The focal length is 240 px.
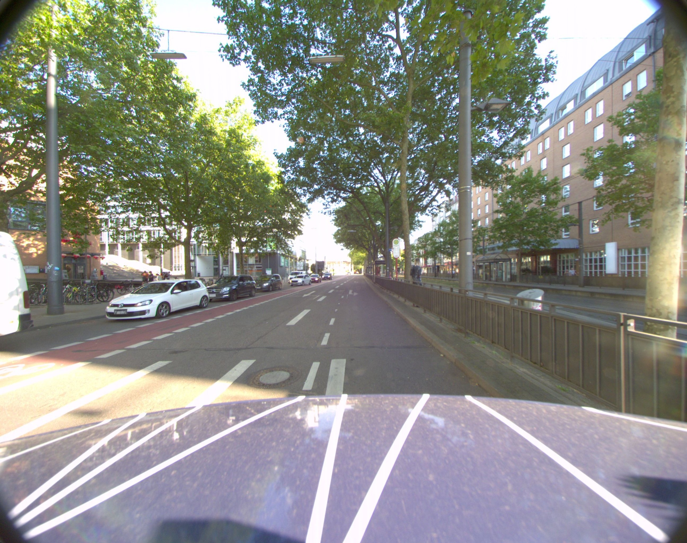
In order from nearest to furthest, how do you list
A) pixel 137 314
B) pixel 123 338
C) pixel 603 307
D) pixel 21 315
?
pixel 21 315 < pixel 123 338 < pixel 137 314 < pixel 603 307

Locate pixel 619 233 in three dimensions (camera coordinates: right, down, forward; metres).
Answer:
(30.29, -4.46, 26.59)

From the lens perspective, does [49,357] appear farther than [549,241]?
No

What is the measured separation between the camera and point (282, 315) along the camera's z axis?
9.84 m

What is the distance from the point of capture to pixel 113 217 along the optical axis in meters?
22.6

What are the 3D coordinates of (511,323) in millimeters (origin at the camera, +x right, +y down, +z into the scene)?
(2360, 697, 3412)

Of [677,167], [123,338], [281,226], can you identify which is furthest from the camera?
[281,226]

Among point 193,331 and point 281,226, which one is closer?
point 193,331

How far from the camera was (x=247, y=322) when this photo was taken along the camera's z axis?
8.58 meters

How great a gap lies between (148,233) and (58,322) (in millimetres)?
19307

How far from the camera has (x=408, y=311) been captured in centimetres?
900

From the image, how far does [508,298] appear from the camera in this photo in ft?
47.6

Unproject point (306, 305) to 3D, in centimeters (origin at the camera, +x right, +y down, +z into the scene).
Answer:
(-199, 162, 1259)

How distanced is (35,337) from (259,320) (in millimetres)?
6233

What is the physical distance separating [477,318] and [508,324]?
2.88 ft

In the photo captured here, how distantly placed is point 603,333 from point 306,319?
768 cm

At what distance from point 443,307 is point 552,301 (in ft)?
36.6

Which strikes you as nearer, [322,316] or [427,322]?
[427,322]

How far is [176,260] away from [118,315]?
67452 mm

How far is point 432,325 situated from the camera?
668 cm

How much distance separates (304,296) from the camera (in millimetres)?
17677

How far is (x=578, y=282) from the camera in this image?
17.8 metres

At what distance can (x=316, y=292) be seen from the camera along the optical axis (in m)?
20.2
